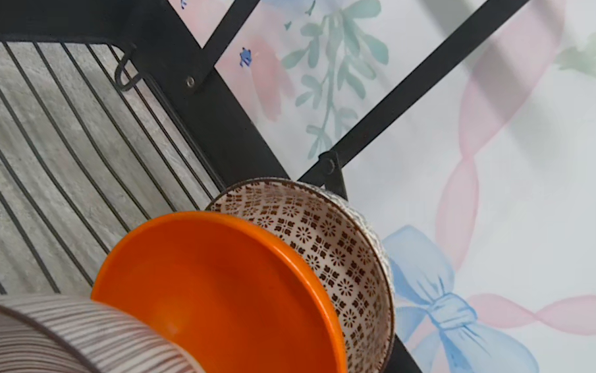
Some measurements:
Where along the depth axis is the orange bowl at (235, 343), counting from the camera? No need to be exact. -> Roughly 7 inches.
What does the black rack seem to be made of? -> It seems to be made of metal.
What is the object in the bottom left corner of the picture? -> It is a striped bowl, only partly in view.
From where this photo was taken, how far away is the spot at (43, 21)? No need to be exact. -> Roughly 10 inches.
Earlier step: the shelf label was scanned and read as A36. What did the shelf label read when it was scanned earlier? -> It read A36.
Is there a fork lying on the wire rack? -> No, there is no fork on the wire rack.
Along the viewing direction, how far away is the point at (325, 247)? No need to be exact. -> Estimated at 8 inches.
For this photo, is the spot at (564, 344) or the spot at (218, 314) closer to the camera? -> The spot at (218, 314) is closer to the camera.
